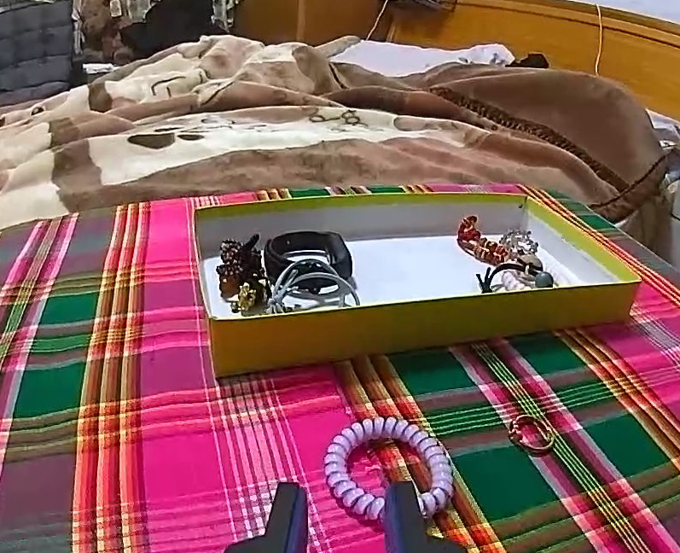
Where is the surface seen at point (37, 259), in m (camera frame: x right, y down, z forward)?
(-0.232, -0.021, 0.358)

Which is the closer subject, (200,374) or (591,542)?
(591,542)

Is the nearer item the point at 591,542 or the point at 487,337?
the point at 591,542

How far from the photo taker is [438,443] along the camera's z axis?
0.213 metres

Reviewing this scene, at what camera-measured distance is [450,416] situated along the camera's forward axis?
0.779 feet

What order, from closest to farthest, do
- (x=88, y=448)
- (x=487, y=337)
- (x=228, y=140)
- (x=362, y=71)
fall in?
1. (x=88, y=448)
2. (x=487, y=337)
3. (x=228, y=140)
4. (x=362, y=71)

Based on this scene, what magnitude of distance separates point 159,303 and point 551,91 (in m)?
0.943

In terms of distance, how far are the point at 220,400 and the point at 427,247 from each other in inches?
8.61

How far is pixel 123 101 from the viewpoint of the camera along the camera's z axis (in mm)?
1141

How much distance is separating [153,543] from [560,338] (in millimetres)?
256

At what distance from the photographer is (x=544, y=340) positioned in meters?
0.301

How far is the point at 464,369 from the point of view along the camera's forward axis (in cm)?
27.0

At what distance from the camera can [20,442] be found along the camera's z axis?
0.659 ft

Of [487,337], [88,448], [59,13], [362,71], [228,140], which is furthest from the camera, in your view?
[59,13]

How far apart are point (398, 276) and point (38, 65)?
93.50 inches

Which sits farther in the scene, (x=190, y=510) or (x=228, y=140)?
(x=228, y=140)

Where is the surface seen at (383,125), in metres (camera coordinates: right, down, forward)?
(0.087, -0.314, 1.047)

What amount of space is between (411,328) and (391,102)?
3.267 ft

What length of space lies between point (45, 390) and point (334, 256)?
0.193 m

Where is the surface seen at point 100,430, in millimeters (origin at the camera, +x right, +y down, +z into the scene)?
(-110, 67, 213)

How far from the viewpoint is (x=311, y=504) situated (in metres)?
0.188

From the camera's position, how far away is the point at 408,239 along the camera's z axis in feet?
1.338

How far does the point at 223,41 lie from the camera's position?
1429 millimetres
